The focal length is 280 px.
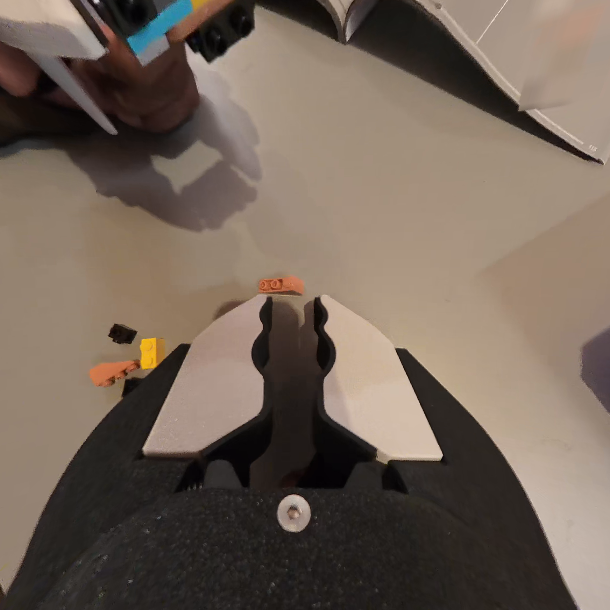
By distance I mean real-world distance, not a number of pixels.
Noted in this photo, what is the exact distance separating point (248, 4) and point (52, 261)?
179mm

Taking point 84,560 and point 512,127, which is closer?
point 84,560

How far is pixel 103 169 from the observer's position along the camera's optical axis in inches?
7.15

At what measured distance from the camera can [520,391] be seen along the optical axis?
0.15 meters

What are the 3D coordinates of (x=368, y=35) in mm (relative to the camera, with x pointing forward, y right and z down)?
(196, 41, -176)

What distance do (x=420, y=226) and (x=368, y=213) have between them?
0.099 ft

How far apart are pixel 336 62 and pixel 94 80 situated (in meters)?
0.14

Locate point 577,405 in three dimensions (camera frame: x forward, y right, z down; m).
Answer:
(0.145, 0.136, 0.051)

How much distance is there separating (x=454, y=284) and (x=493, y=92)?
0.411 feet

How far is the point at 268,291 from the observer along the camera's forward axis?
159 millimetres

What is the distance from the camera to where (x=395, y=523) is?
4.8 cm

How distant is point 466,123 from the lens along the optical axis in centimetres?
18.0

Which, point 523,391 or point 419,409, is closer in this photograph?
point 419,409

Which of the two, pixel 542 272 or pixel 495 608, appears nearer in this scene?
pixel 495 608

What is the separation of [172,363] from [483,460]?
0.09 meters

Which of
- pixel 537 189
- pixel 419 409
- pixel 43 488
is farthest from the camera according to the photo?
pixel 537 189

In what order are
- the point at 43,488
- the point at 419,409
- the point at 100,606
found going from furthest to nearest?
the point at 43,488 → the point at 419,409 → the point at 100,606

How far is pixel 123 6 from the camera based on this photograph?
5.4 centimetres

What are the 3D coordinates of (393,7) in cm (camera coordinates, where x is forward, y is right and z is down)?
(20.0, 5.8, -19.7)

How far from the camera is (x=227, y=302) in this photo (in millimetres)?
161

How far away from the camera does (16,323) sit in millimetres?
162

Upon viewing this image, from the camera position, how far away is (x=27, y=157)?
7.30 inches

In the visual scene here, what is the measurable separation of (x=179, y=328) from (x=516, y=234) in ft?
0.65
